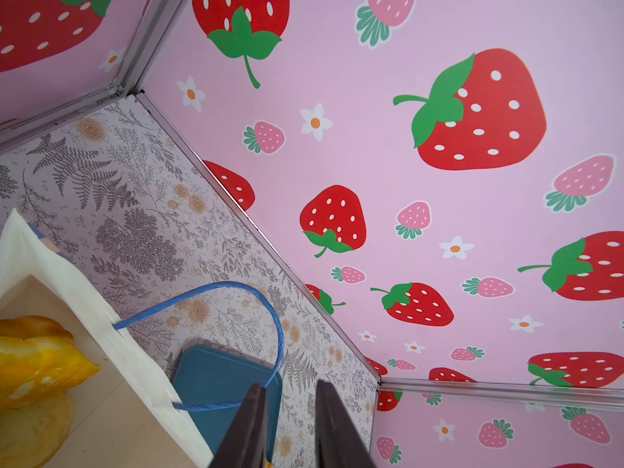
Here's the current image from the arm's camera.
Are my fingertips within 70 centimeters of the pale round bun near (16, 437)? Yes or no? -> yes
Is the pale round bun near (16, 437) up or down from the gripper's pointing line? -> down
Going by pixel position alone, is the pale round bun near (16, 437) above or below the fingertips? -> below
